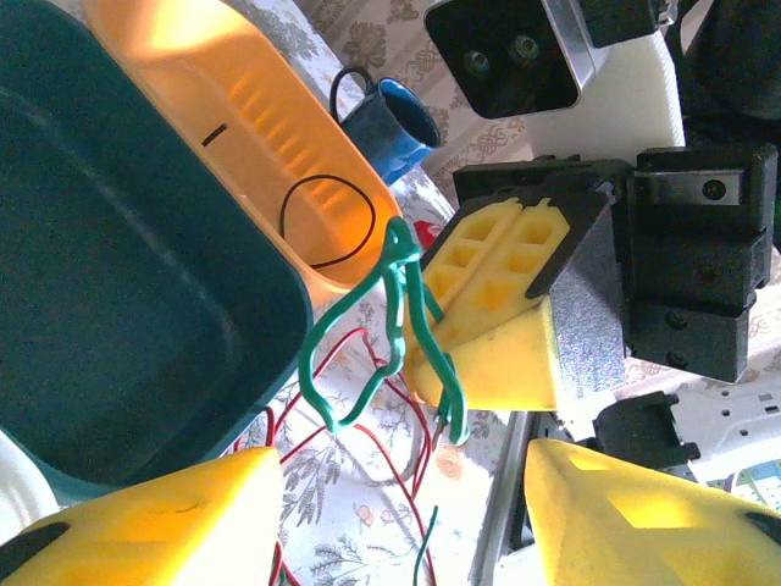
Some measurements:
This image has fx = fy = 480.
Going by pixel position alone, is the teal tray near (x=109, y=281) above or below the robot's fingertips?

The teal tray near (x=109, y=281) appears above the robot's fingertips in the picture.

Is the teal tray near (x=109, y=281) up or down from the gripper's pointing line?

Shift down.

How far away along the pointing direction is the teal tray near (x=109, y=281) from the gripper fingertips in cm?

About 16.8 centimetres, forward only.

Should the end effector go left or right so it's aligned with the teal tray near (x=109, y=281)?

Left, that's it.

